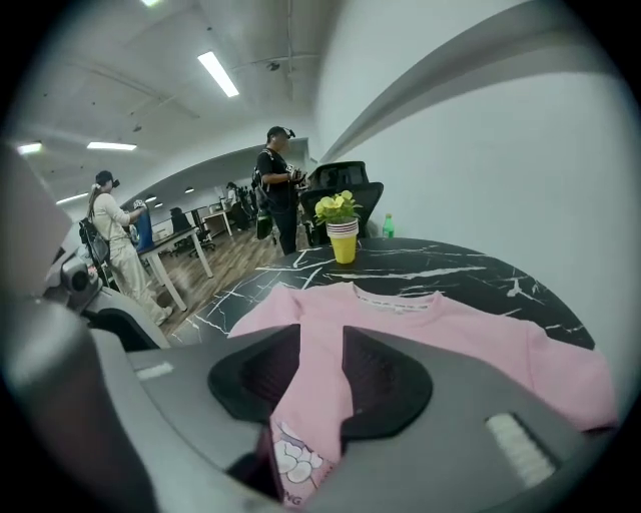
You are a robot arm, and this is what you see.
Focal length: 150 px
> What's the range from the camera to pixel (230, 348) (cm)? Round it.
5 cm
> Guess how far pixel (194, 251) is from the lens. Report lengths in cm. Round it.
285 cm
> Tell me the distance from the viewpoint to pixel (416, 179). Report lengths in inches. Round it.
34 in
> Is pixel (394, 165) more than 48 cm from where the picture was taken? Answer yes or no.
yes
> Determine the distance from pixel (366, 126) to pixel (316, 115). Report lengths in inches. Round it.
78 in
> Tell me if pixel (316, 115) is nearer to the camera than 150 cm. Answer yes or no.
no
